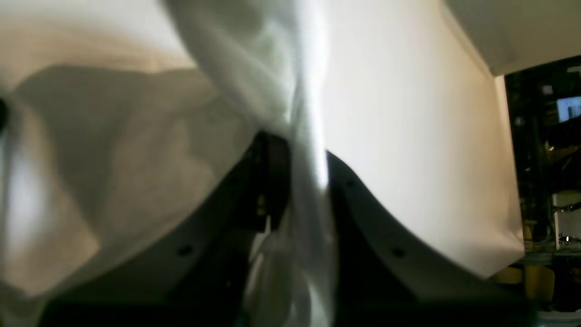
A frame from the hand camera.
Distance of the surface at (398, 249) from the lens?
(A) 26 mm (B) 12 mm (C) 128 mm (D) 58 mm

(D)

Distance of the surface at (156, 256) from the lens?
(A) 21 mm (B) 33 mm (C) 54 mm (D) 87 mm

(C)

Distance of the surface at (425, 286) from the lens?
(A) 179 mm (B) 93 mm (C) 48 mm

(C)

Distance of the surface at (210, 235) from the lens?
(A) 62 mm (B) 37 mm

(A)

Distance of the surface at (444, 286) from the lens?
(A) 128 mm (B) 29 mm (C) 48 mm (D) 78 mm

(C)

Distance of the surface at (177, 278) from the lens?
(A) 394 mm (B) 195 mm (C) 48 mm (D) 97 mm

(C)

